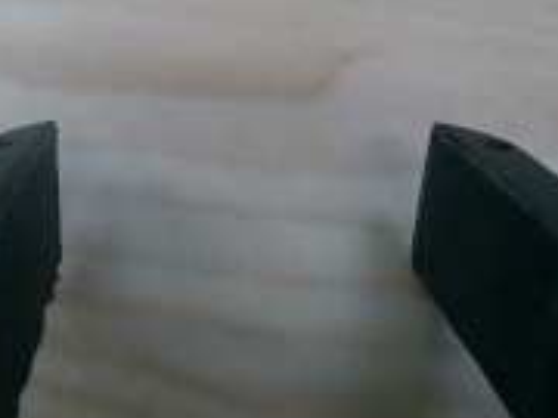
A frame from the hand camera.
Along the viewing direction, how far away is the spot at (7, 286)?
Approximately 7.1 cm
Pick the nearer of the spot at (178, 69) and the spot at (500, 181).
The spot at (500, 181)
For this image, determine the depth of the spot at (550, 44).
Approximately 13.6 cm
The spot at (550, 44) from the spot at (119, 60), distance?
Approximately 8.2 cm
